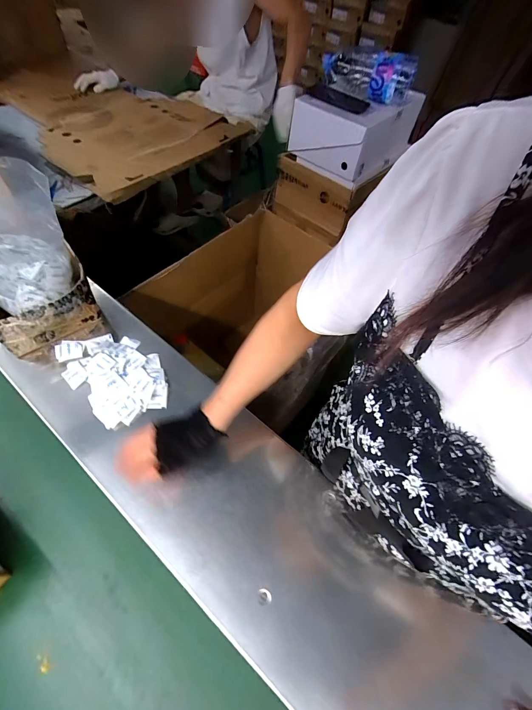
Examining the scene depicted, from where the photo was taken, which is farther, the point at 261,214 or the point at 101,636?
the point at 261,214

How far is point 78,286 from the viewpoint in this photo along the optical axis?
549 mm

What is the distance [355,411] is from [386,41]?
271.8cm

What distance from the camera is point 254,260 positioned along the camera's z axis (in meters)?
1.277

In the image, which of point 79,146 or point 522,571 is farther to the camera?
point 79,146

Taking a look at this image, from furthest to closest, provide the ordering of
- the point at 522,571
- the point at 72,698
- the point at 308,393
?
the point at 308,393
the point at 72,698
the point at 522,571

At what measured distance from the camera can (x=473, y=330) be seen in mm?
173

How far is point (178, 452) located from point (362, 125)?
827 millimetres

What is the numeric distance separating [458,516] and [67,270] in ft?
2.209

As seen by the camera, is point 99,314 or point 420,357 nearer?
point 420,357

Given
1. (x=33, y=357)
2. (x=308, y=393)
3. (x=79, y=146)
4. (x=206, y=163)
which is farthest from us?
(x=206, y=163)

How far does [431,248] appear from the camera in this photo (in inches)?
7.50

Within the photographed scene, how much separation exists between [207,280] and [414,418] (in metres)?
0.980

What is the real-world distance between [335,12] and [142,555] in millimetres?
2962

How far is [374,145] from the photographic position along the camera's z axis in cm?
80.8

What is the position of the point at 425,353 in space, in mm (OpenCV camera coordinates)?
(107, -1, 210)

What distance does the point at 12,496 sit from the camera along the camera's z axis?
478 mm

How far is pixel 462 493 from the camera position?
0.680 feet

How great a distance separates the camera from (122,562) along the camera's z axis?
440mm

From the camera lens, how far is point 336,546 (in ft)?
1.739

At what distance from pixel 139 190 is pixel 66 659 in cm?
100.6

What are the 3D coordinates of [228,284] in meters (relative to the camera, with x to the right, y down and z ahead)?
(-0.150, -0.280, 1.246)

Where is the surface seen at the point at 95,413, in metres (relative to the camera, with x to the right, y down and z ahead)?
(-0.281, 0.096, 0.516)
